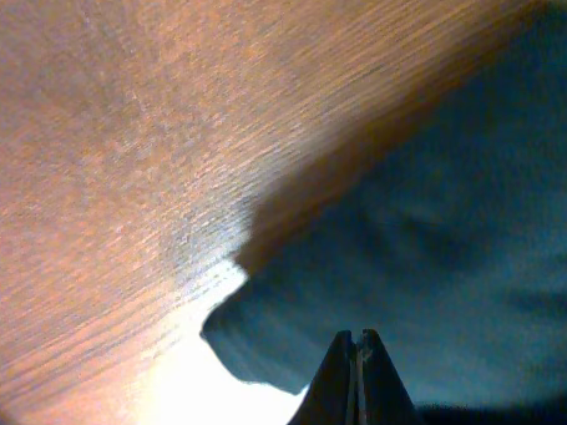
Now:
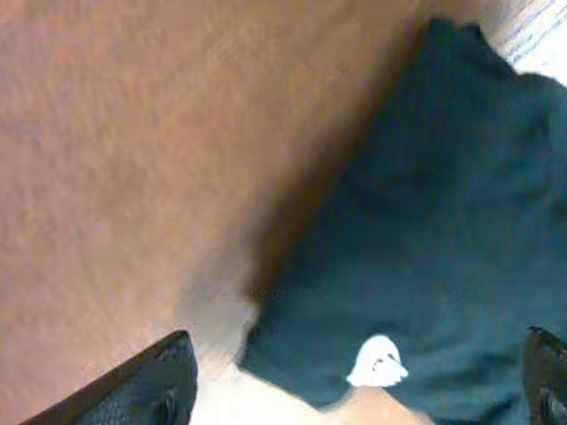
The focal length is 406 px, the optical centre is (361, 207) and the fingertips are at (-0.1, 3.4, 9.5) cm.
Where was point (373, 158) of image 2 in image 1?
[393, 184]
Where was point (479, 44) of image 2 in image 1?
out of view
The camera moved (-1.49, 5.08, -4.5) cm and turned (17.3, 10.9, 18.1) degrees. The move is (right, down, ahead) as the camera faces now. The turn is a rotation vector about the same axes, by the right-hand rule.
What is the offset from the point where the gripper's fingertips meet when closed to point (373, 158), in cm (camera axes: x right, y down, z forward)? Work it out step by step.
Same point in image 1: (393, 184)
Lens distortion: small
Corrected for the turn = (393, 184) rotated by (-17.3, -10.9, -18.1) degrees = (327, 310)
Disparity in y = 310 - 158 = 152 px
Pixels from centre = 310 - 207 = 103 px
Depth = (focal length * move down - pixels from centre * move ahead) / disparity = (406 * 5.08 - 103 * (-4.5)) / 152 = (2062.48 - (-463.5)) / 152 = 2525.98 / 152 = 16.6 cm
Right of the camera = (x - centre x) * depth / focal length = (373 - 361) * 16.6 / 406 = 0.5 cm
Down from the camera = (y - centre y) * depth / focal length = (158 - 207) * 16.6 / 406 = -2.0 cm
Offset = (right, down, depth) - fingertips = (0.5, -2.0, 16.6) - (-0.1, 3.4, 9.5) = (0.6, -5.4, 7.1) cm
Between the fingers? no
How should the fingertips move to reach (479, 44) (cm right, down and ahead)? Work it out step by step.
Same point in image 1: out of view, so can't triangulate
Estimated depth ~ 17.4 cm
Right of the camera = (x - centre x) * depth / focal length = (479 - 361) * 17.4 / 406 = 5.1 cm
Down from the camera = (y - centre y) * depth / focal length = (44 - 207) * 17.4 / 406 = -7.0 cm
Offset = (right, down, depth) - fingertips = (5.1, -7.0, 17.4) - (-0.1, 3.4, 9.5) = (5.2, -10.4, 7.9) cm
Between the fingers? no
